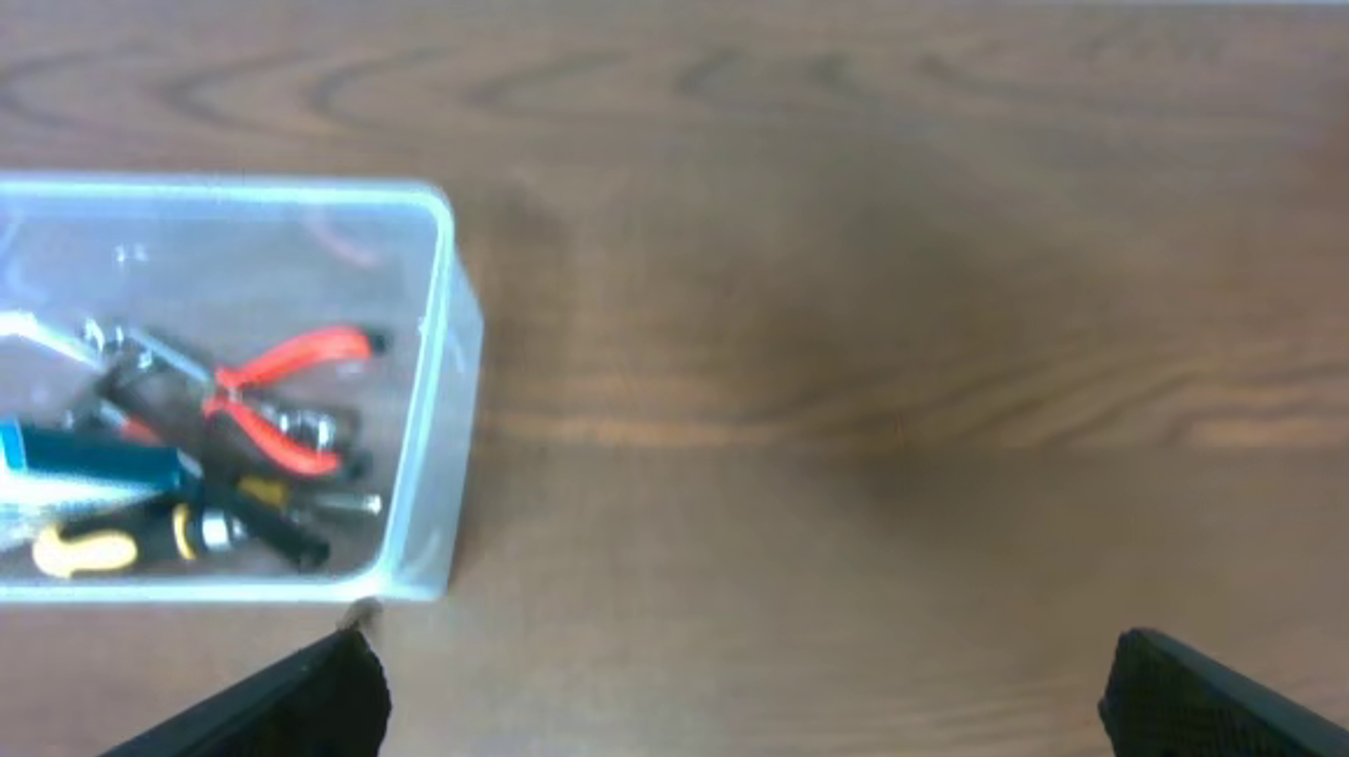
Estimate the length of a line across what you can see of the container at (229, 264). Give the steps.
Real size ≈ 20.4 cm
Edge pixels: (241, 178), (241, 599)
Size in the image = 599 - 178 = 421 px
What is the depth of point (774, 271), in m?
0.451
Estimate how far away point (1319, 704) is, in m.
0.366
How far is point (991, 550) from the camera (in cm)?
39.1
